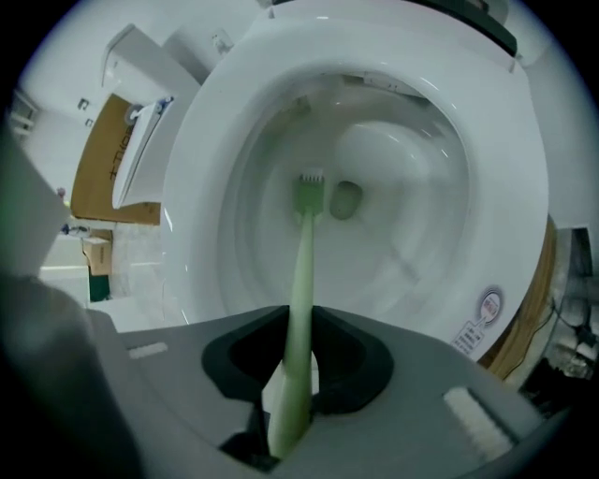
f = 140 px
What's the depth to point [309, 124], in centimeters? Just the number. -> 22.5
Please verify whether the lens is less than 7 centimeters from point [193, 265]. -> no
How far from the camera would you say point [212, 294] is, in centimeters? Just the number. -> 11.5
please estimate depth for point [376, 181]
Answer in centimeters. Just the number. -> 27.5
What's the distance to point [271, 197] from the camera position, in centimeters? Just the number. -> 24.0
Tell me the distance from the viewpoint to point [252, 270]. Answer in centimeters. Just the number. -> 21.3
